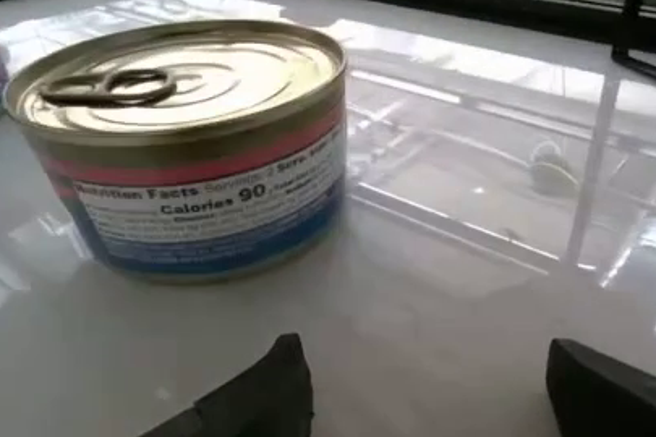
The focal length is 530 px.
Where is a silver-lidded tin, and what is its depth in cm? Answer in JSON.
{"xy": [180, 115], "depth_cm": 11.2}
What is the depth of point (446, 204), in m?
0.166
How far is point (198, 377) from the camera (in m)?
0.114
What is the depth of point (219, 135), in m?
0.110
